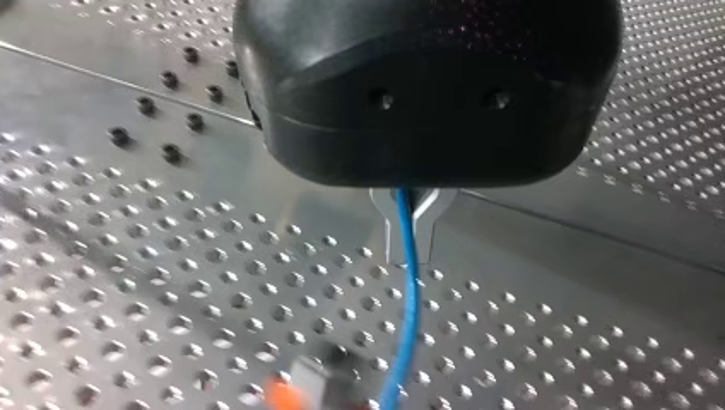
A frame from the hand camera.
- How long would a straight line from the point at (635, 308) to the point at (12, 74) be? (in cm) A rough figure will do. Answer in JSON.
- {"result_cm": 39}
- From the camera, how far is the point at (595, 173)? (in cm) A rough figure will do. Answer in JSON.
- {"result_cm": 36}
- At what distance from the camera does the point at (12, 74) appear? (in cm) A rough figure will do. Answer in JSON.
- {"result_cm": 31}
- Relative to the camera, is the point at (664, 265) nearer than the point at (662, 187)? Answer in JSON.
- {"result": true}
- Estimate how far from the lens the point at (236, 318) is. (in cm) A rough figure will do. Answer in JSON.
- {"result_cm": 24}
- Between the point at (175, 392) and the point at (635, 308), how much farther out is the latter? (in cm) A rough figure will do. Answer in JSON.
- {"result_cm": 8}
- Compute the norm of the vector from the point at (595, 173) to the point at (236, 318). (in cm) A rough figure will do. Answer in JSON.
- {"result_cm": 26}
